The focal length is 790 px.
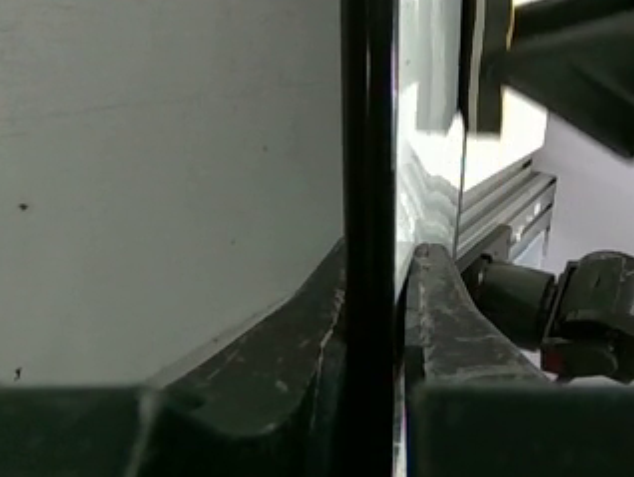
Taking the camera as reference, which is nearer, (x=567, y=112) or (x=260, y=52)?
(x=260, y=52)

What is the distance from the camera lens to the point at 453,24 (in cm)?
31.8

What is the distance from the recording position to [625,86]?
31.6 cm

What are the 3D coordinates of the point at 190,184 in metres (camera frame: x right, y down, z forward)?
(-0.041, -0.018, 0.269)

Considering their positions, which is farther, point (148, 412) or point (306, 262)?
point (306, 262)

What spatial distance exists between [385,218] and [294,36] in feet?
0.724

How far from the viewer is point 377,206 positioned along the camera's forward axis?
0.315 feet

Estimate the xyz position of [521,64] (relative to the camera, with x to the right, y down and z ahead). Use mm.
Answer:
(85, -72, 314)

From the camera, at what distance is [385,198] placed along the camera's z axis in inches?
3.81

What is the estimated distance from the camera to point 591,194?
82.8 centimetres

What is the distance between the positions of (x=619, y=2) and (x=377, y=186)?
28.8cm

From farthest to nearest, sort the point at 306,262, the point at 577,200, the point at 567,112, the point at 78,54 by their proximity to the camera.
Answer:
the point at 577,200 > the point at 306,262 > the point at 567,112 > the point at 78,54

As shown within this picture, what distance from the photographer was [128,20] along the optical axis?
0.225 meters

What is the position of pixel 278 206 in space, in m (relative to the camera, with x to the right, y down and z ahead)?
(-0.015, -0.013, 0.325)

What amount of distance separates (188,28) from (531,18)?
163 mm

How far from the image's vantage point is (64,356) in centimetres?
23.6

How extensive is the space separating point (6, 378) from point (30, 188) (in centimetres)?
5.0

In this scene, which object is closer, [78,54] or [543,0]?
[78,54]

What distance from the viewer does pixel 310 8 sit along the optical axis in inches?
12.22

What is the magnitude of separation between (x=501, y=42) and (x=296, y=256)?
0.127 metres

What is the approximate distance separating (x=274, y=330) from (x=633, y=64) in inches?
10.34

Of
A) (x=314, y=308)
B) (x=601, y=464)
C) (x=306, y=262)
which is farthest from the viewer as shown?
(x=306, y=262)

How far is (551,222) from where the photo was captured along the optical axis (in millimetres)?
857
